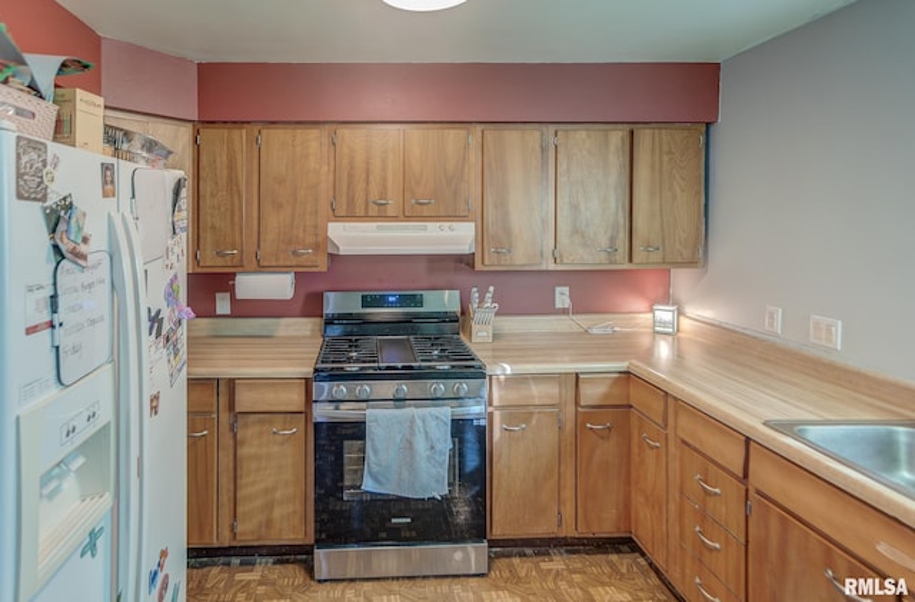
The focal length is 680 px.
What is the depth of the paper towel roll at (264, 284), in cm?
325.4
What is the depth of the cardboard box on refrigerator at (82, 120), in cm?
162.8
